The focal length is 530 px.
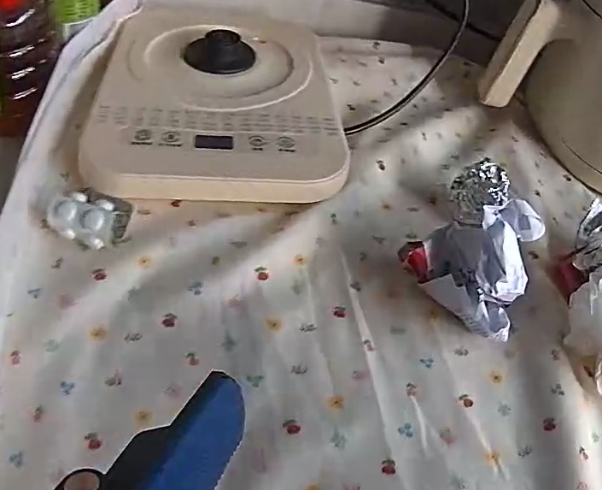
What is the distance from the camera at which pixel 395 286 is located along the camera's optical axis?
294 mm

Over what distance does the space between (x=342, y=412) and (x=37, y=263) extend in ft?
0.580

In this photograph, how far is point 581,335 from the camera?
0.849ft

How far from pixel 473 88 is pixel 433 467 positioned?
36.9 cm

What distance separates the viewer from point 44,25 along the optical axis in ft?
1.010

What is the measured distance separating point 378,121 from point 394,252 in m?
0.122

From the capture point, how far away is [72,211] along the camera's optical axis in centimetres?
26.3

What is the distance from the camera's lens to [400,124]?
406 mm

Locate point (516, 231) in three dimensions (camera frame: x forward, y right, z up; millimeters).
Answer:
(265, 115, 7)

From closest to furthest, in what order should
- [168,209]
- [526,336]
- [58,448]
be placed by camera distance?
[58,448], [526,336], [168,209]

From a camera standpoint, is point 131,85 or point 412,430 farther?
point 131,85

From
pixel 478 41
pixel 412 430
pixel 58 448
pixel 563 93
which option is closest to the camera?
pixel 58 448

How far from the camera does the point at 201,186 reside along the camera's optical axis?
0.295 meters

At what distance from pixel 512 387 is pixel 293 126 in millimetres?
210

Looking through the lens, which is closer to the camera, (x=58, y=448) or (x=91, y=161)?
(x=58, y=448)

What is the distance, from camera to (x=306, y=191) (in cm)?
30.7

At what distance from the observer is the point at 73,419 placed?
0.209m

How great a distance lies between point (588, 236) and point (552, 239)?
29 millimetres

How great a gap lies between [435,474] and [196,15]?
0.403 metres

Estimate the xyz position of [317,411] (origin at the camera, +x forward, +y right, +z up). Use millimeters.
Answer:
(232, 5, -75)

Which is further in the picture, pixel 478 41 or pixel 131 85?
pixel 478 41

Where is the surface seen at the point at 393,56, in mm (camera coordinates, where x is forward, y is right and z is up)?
(466, 81, 176)

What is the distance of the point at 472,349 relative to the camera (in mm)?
271
